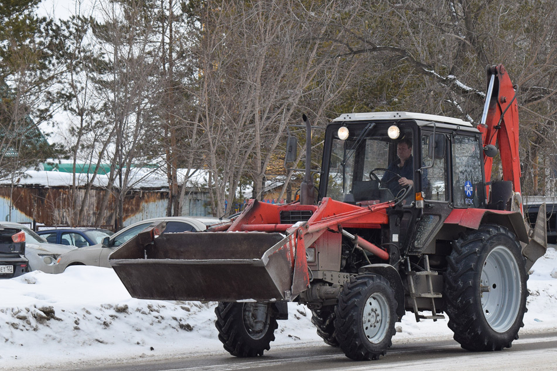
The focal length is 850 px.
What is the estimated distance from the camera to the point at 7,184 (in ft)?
114

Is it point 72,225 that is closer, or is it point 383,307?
point 383,307

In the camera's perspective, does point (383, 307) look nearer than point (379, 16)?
Yes

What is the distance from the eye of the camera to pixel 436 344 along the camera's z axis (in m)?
10.9

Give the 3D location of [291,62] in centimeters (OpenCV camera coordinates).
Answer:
(34, -309, 2130)

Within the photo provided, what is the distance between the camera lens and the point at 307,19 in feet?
66.6

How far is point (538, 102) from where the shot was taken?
18208 mm

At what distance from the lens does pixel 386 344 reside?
8861 mm

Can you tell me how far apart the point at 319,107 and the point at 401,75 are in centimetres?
230

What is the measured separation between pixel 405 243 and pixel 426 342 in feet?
7.18

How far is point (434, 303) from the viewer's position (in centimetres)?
987

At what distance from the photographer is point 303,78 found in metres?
20.6

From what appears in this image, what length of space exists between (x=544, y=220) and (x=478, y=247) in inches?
88.6

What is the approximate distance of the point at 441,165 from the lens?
1004cm

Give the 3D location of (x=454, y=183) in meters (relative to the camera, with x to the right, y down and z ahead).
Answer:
(2.14, -0.02, 10.20)

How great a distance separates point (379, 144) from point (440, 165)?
0.76 meters

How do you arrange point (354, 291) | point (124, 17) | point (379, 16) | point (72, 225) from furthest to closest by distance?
point (72, 225) > point (124, 17) > point (379, 16) > point (354, 291)

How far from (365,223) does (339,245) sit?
0.49 metres

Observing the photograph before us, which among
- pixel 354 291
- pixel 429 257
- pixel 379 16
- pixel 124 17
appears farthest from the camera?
pixel 124 17

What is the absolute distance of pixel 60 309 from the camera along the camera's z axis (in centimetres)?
1035

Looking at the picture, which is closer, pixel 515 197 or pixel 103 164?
pixel 515 197

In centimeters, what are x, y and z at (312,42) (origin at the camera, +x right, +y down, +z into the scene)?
(83, -351, 2069)

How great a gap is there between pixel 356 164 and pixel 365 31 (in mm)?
10316
